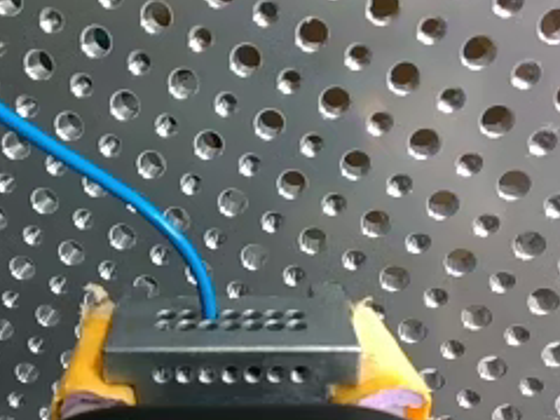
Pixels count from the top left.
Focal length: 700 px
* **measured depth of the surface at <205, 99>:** 8.3 inches
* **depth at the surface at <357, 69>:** 8.0 inches
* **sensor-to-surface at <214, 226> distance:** 8.9 inches
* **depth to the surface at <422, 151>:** 8.5 inches
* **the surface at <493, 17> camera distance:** 7.7 inches
